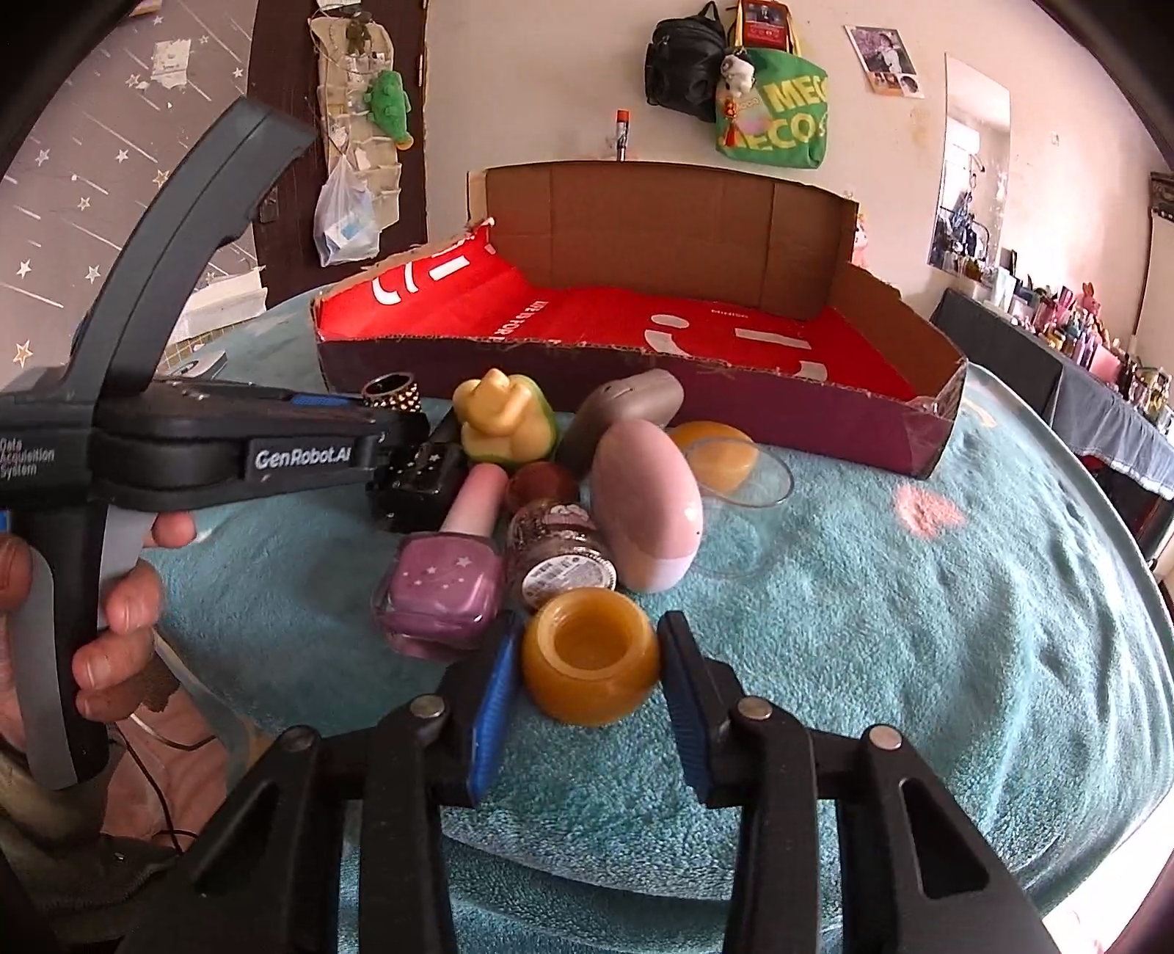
Width of the squat amber resin pot seen at <589, 655> please. Answer in centimetres.
3.3

Depth to the purple square nail-polish bottle seen at <439, 591>, please. Answer in centimetres.
11.7

What depth would a depth sensor at the camera report for the pink egg-shaped case seen at <646, 507>? Answer in centimetres.
12.2

Checking: how far is the squat amber resin pot seen at <589, 655> from my camera right now? Answer in centimetres.
11.0

